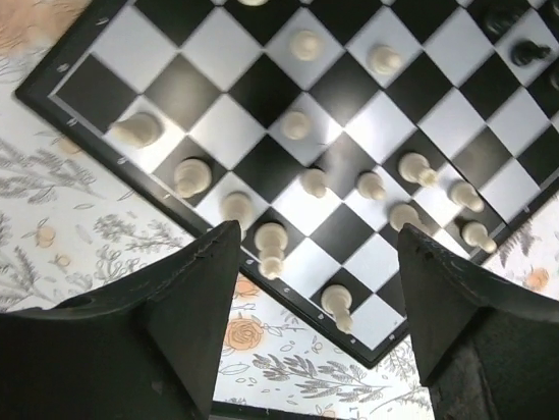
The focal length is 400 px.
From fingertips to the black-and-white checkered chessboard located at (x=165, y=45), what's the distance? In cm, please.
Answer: Something like 13.4 cm.
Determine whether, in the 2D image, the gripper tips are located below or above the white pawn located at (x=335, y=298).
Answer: In the 2D image, the gripper tips are above the white pawn located at (x=335, y=298).
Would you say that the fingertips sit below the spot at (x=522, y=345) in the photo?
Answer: No.
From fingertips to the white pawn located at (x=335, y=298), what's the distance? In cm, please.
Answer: Something like 12.1 cm.
